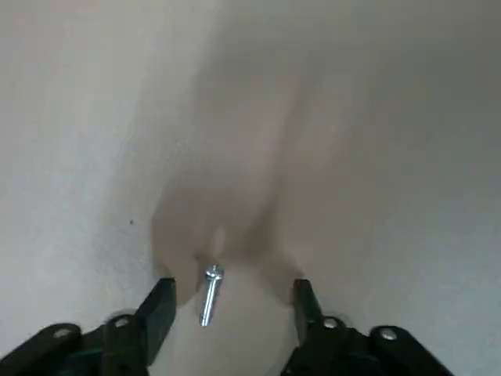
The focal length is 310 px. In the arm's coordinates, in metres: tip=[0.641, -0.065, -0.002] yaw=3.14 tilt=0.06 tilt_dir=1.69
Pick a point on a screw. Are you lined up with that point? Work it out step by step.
Screw: pixel (210, 294)
Going straight down, the gripper lands at: (235, 290)
Error right in the image ≈ -0.013 m
Error up in the image ≈ 0.000 m
Image right, in the arm's axes = (cos(yaw), sin(yaw)) = (cos(3.14), sin(3.14)) = (-1.000, 0.002)
Image up, in the arm's axes = (-sin(yaw), cos(yaw)) = (-0.002, -1.000)
Move = error right * image right + error up * image up = -0.013 * (-1.000, 0.002) + 0.000 * (-0.002, -1.000) = (0.013, 0.000) m
New position = tip + move = (0.641, -0.065) + (0.013, 0.000) = (0.654, -0.065) m
Length of the move = sqrt(0.013^2 + 0.000^2) = 0.013 m
Lined up (within 0.02 m)? 0.013 < 0.02, so yes
